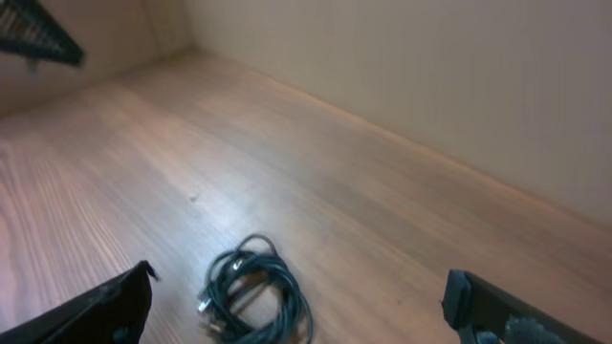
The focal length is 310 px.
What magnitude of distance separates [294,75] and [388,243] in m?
0.479

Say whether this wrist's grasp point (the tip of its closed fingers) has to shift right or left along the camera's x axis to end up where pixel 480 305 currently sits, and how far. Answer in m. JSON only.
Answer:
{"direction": "right", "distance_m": 0.046}

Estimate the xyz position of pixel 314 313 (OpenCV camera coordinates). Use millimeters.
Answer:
(14, 177, 384)

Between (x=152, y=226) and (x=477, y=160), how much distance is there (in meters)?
0.559

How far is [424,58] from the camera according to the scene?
1.684ft

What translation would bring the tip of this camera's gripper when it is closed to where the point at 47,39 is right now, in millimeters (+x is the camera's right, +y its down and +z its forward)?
(-204, -140, 151)

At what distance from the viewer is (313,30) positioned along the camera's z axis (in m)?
0.643

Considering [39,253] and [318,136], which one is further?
[318,136]

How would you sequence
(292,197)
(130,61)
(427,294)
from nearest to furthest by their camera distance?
1. (427,294)
2. (292,197)
3. (130,61)

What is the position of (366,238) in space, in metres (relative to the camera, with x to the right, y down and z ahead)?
(0.094, 0.099, 0.457)

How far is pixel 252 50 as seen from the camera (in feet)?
2.677

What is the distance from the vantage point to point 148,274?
0.429 metres

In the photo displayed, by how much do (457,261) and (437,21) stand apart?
355 mm

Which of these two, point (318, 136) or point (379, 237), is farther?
point (318, 136)

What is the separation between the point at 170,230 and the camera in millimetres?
481

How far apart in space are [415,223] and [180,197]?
1.271 feet

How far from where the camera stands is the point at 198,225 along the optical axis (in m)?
0.485

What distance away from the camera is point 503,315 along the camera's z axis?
0.071 meters

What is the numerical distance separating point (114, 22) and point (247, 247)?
738 mm

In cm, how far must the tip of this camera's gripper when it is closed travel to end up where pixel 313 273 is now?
34.3

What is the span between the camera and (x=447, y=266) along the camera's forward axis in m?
0.421

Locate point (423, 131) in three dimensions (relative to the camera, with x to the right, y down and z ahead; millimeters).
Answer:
(230, -77, 591)

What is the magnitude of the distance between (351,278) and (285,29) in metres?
0.552

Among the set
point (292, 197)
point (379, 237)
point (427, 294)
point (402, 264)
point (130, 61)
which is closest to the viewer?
point (427, 294)

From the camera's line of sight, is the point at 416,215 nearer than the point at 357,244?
No

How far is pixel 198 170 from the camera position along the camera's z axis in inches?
22.60

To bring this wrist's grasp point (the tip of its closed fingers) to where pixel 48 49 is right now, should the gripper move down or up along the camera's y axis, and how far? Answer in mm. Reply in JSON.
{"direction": "up", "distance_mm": 132}
